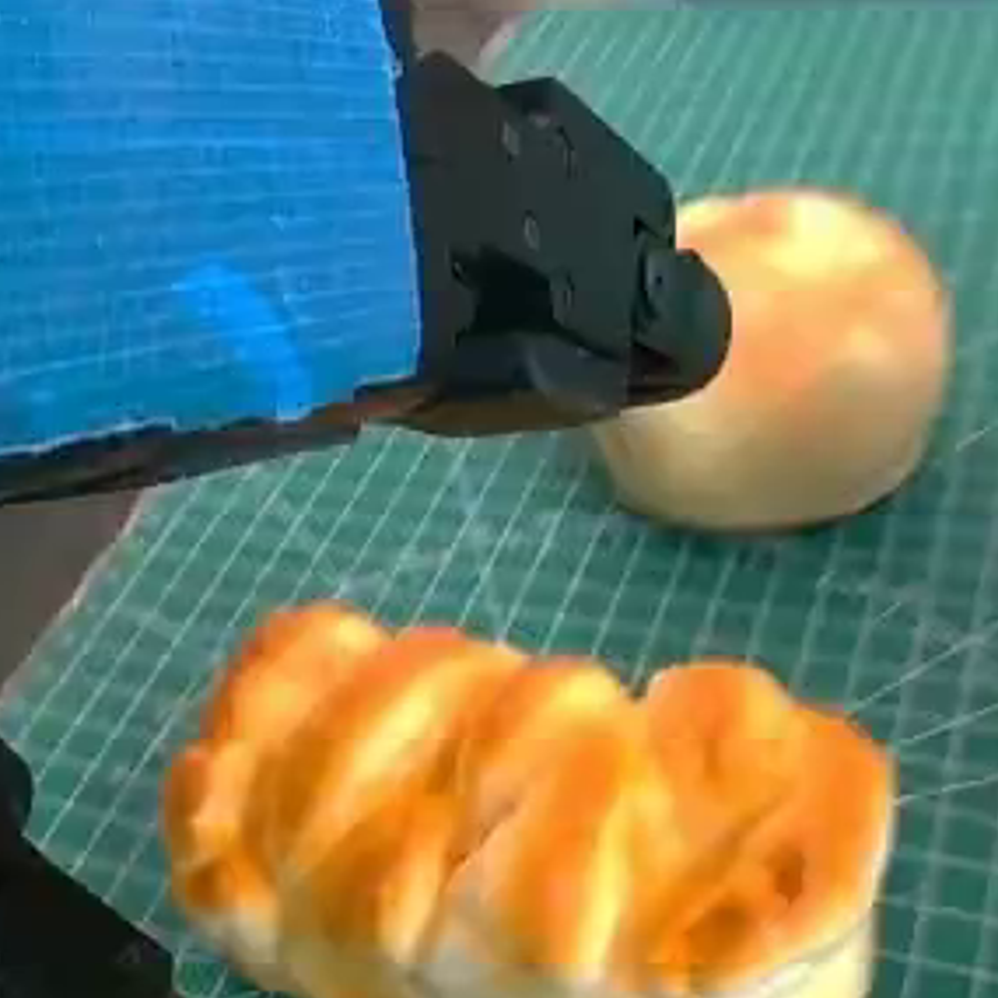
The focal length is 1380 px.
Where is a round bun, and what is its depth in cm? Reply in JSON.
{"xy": [779, 355], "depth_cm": 25.5}
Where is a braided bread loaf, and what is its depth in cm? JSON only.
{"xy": [534, 884], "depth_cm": 18.6}
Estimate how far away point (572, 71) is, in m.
0.439
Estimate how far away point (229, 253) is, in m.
0.071
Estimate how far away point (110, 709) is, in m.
0.278
